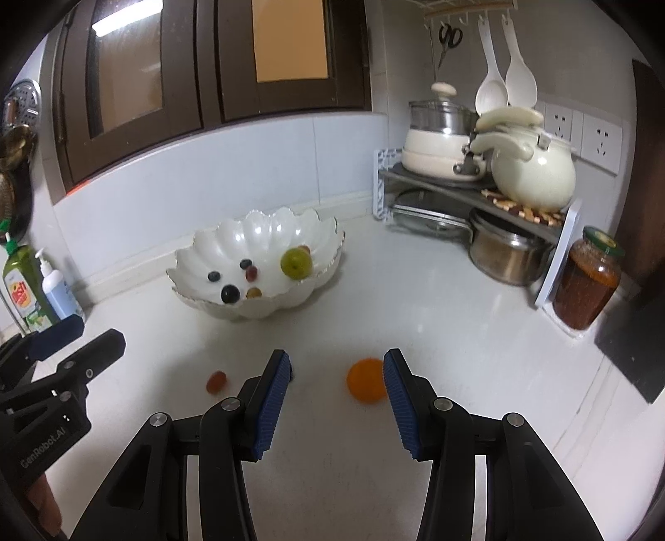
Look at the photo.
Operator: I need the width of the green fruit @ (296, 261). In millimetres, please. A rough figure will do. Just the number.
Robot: 49
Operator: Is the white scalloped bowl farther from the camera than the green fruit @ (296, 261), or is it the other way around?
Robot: white scalloped bowl
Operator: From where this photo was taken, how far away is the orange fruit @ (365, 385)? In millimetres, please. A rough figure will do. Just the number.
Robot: 223
